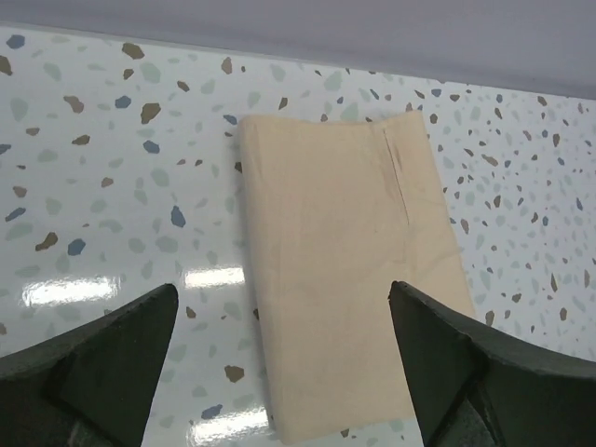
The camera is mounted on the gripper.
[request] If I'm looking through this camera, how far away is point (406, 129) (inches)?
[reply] 16.2 inches
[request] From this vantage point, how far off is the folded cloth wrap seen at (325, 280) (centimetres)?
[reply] 34.9 centimetres
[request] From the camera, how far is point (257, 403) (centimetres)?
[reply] 34.5 centimetres
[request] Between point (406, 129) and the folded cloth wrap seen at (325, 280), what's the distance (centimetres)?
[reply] 19.8 centimetres
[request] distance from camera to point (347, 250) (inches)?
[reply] 14.0 inches
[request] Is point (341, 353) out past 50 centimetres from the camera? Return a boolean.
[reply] false
